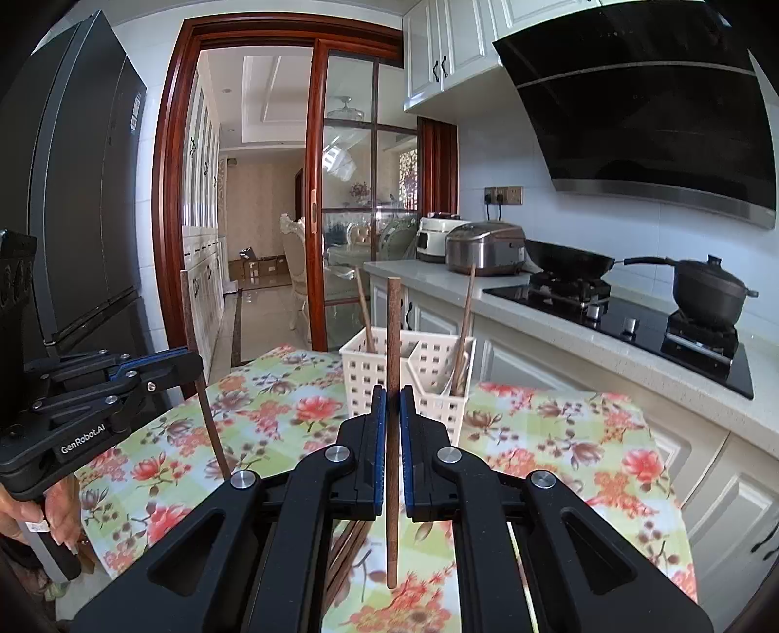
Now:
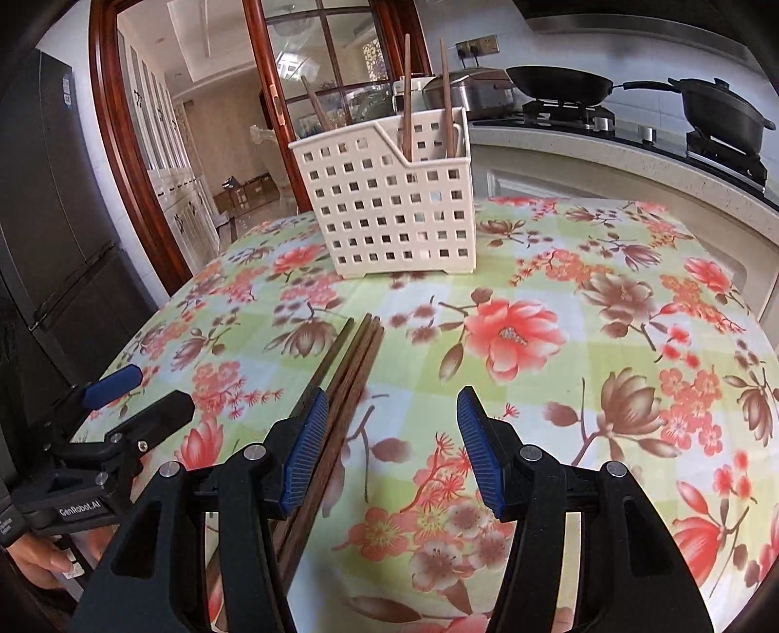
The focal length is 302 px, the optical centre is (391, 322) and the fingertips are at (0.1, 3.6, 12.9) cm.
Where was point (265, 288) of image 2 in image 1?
[290, 431]
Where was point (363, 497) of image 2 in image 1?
[361, 599]
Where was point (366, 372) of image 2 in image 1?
[368, 528]
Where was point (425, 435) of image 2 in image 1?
[401, 571]
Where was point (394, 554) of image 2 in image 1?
[376, 630]
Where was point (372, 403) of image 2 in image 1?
[371, 547]
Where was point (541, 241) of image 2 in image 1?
[509, 439]
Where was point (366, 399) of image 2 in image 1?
[367, 545]
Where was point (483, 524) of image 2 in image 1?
[428, 621]
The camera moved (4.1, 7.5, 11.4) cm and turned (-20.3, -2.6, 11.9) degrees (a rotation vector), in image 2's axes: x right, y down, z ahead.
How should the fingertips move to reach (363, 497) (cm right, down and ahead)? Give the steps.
In image 1: (361, 599)
Lens distortion: too large to triangulate
Depth ~ 13.6 cm
Right of the camera ~ -1.4 cm
Down from the camera ~ 9.0 cm
From the fingertips = (right, down, depth) - fingertips = (-1.4, 9.0, 13.6) - (0.1, 3.6, 12.9) = (-1.5, 5.4, 0.7) cm
Would the fingertips close on that exact spot? no
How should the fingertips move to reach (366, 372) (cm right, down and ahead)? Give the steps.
In image 1: (368, 528)
Lens distortion: too large to triangulate
Depth ~ 20.2 cm
Right of the camera = (x - centre x) * depth / focal length = (366 - 391) * 20.2 / 302 = -1.7 cm
Down from the camera = (y - centre y) * depth / focal length = (372 - 322) * 20.2 / 302 = 3.3 cm
From the fingertips = (right, down, depth) - fingertips = (-1.7, 3.3, 20.2) - (0.1, 3.6, 12.9) = (-1.8, -0.3, 7.3) cm
Would the fingertips close on that exact spot? no
